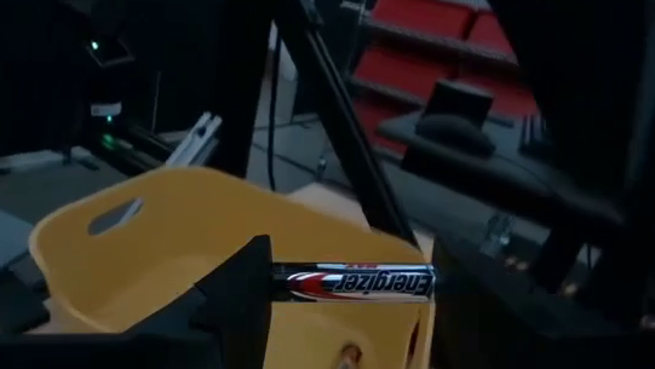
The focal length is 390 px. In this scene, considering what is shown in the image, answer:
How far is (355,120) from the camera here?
282mm

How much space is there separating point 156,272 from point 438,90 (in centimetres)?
57.9

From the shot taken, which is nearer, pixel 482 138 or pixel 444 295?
pixel 444 295

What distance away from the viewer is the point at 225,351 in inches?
2.48

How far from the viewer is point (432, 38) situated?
2.131 m

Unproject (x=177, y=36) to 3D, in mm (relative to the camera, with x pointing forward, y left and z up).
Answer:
(2079, 810, 797)

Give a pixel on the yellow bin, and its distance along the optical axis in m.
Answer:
(148, 255), 0.282 m

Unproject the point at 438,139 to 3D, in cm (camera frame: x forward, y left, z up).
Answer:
(62.3, -17.3, 7.0)

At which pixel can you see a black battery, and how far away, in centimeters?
(352, 282), 10.2 centimeters

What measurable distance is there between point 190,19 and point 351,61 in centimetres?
95.6

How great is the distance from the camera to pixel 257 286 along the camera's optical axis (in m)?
0.080

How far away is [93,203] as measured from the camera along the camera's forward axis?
228 millimetres

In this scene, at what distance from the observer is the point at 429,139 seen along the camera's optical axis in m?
0.628

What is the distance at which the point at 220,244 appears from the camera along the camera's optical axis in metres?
0.310

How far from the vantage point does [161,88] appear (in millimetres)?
2134

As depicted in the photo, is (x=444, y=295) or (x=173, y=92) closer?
(x=444, y=295)

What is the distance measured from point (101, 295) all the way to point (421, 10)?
2.255 meters

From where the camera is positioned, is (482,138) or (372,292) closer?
(372,292)

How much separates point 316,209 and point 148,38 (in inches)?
79.51
